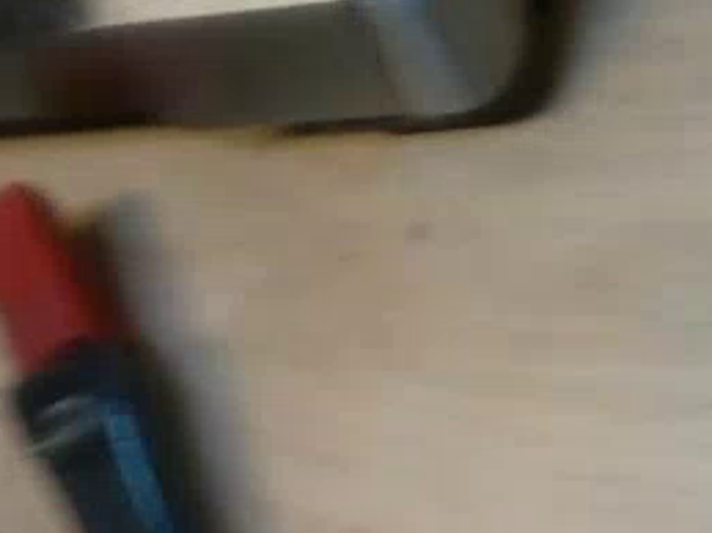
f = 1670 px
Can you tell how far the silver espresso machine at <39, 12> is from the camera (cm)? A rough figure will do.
Around 37 cm
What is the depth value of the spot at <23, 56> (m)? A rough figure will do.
Around 0.38 m
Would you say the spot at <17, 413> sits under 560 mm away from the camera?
Yes
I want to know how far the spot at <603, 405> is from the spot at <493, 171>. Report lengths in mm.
Around 62 mm
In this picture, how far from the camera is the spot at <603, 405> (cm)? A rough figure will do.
Around 34 cm
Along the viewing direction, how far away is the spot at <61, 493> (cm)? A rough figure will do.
Around 36 cm
